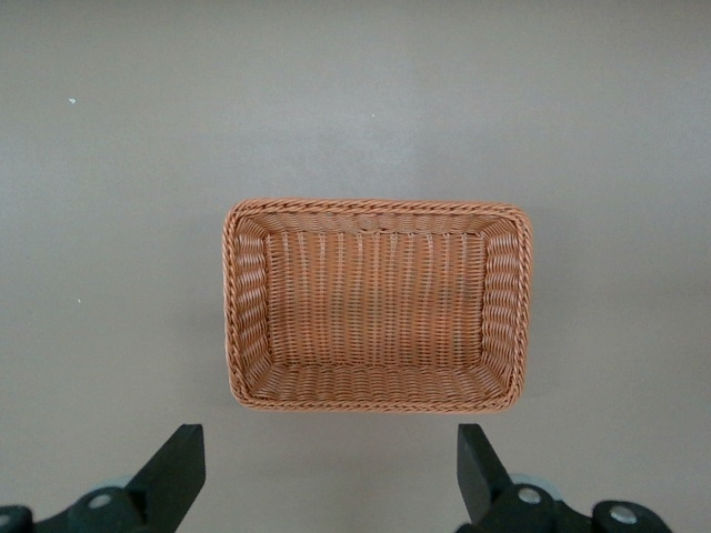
What's the depth of point (376, 90) in this frame?
Answer: about 512 mm
Compute the depth of point (284, 202) in camera coordinates.
Answer: about 473 mm
Estimate how far from the lens point (242, 19) is.
Answer: about 499 mm
Where along the depth axis is point (211, 414), counting from the camera?
Answer: about 566 mm
Work out how far point (370, 465) is from the camera's viewpoint.
Answer: about 577 mm
Based on this photo, what's the distance between point (370, 465) and point (242, 19)?
Answer: about 582 mm
what is distance of point (667, 158) to the camera
Answer: about 526 mm
